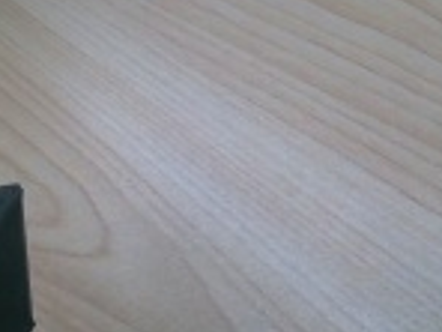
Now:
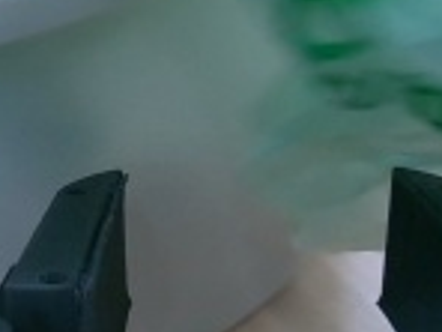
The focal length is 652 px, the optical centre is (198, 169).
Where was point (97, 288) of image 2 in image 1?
on the gripper
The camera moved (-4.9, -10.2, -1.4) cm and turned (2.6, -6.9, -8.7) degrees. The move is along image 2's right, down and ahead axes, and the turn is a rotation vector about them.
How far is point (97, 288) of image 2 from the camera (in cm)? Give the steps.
Same point in image 1: it moves with the camera, so can't triangulate
Estimated depth ≈ 7.8 cm
